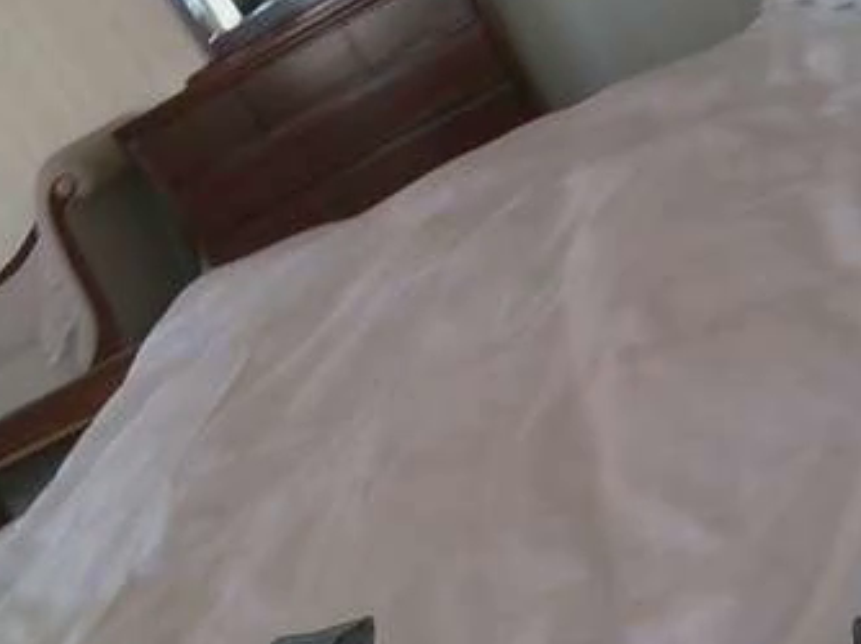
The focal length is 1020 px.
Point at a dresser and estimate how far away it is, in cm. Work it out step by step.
Location: (313, 122)
Edges: (170, 199), (497, 19)
Apparent size = sqrt((497 - 170)**2 + (199 - 19)**2) = 373 px
True size ~ 109.1 cm
Depth = focal length * true size / apparent size = 1020 * 109.1 / 373 = 298.3 cm
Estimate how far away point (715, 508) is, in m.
0.515
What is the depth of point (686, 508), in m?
0.525
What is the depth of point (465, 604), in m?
0.545
